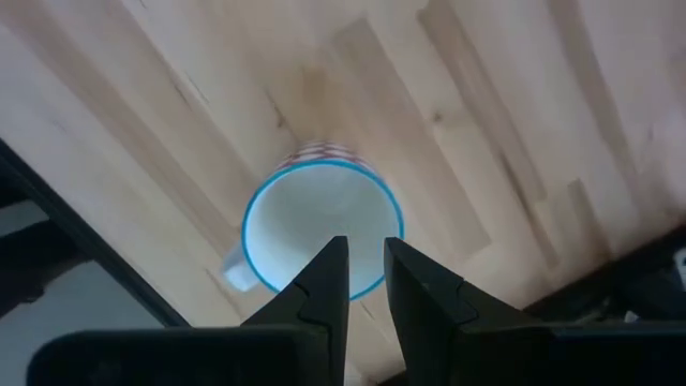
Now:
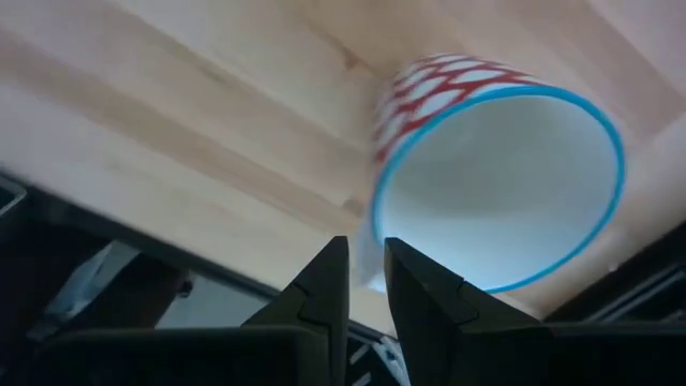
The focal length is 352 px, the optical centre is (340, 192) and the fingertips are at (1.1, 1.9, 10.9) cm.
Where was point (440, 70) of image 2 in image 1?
[324, 151]
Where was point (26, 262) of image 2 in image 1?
out of view
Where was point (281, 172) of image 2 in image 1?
[198, 182]
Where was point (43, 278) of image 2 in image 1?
out of view
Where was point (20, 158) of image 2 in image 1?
out of view
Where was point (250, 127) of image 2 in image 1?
[190, 139]
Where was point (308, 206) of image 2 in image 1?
[208, 219]
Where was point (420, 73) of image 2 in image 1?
[314, 148]
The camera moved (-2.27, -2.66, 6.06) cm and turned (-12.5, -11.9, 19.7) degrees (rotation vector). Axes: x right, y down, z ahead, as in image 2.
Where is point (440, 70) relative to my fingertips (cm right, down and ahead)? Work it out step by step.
In image 1: (324, 151)
Lens distortion: small
With the camera's turn undone = (324, 151) rotated by (12.5, 11.9, -19.7) degrees = (370, 66)
Parallax in x = 370 - 440 = -70 px
Pixels from centre = 370 - 340 = 30 px
Depth = (focal length * move right - pixels from centre * move ahead) / parallax = (352 * (-2.27) - 30 * 6.06) / (-70) = (-799.04 - 181.8) / (-70) = -980.84 / (-70) = 14.0 cm
Right of the camera = (x - centre x) * depth / focal length = (440 - 340) * 14.0 / 352 = 4.0 cm
Down from the camera = (y - centre y) * depth / focal length = (70 - 192) * 14.0 / 352 = -4.9 cm
Offset = (right, down, depth) - fingertips = (4.0, -4.9, 14.0) - (1.1, 1.9, 10.9) = (2.9, -6.8, 3.1) cm
Between the fingers? no
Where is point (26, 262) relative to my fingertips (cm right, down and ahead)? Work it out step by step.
In image 1: out of view, so can't triangulate
Estimated depth ~ 23.4 cm
Right of the camera ~ -21.2 cm
Down from the camera ~ 4.7 cm
Offset = (right, down, depth) - fingertips = (-21.2, 4.7, 23.4) - (1.1, 1.9, 10.9) = (-22.3, 2.8, 12.5) cm
Between the fingers? no
